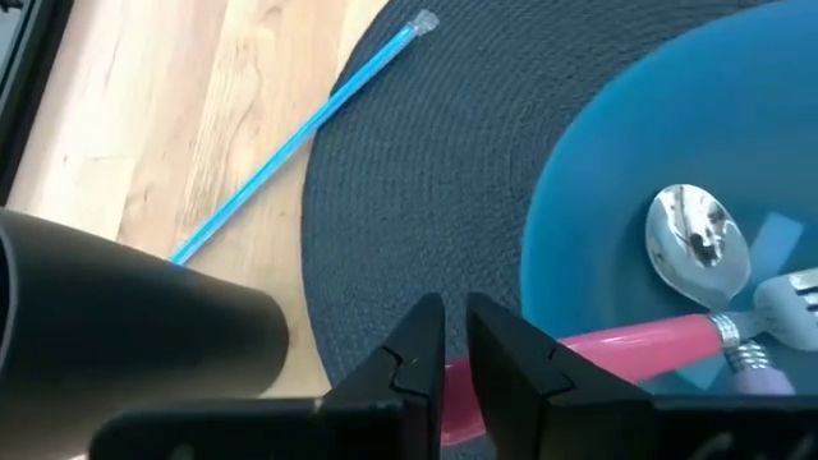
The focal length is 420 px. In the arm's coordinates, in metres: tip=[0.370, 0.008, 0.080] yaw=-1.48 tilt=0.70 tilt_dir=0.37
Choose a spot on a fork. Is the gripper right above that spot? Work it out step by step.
Fork: at (781, 308)
Spot straight below the gripper: (477, 333)
Error right in the image ≈ 0.108 m
Error up in the image ≈ 0.004 m
Image right, in the arm's axes = (cos(yaw), sin(yaw)) = (cos(-1.48), sin(-1.48)) = (0.091, -0.996)
Image up, in the arm's axes = (-sin(yaw), cos(yaw)) = (0.996, 0.091)
Move = error right × image right + error up × image up = 0.108 × (0.091, -0.996) + 0.004 × (0.996, 0.091) = (0.014, -0.107) m
Goal = tip + move = (0.370, 0.008) + (0.014, -0.107) = (0.384, -0.099) m
Length of the move = √(0.014² + (-0.107)²) = 0.108 m
Lined up (within 0.02 m)? 0.108 ≥ 0.02, so no
